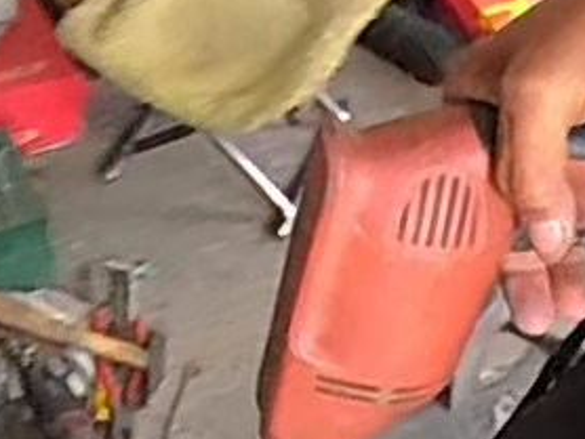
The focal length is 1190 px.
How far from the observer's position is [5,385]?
1.282m

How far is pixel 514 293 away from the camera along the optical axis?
1.530 ft

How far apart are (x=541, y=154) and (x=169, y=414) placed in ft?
3.213

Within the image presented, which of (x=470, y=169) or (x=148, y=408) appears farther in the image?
(x=148, y=408)

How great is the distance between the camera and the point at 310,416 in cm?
47.7

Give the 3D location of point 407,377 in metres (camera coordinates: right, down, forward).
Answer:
(0.045, 0.062, 0.465)

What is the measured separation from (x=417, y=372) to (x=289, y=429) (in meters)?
0.058

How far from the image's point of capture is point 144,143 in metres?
1.573

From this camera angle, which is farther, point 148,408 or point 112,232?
point 112,232

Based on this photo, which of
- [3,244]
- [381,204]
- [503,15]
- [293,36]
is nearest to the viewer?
[381,204]

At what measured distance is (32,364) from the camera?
4.263 ft

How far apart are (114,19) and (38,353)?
0.409 metres

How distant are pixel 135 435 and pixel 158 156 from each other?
1.350ft

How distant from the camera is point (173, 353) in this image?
138.8 centimetres

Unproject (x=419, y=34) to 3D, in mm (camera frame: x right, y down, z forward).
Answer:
(179, -262, 1716)

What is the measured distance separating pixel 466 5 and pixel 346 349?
1.305 meters

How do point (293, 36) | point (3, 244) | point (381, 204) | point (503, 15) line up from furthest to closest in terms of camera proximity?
point (503, 15)
point (293, 36)
point (3, 244)
point (381, 204)

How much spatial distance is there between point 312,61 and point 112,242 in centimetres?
33.8

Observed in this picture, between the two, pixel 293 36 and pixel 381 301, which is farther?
pixel 293 36

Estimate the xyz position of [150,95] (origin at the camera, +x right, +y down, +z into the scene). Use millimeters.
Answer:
(-169, -147, 1410)

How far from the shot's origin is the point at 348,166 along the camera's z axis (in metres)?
0.429

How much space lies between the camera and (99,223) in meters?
1.497

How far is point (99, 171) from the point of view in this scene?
5.116 ft
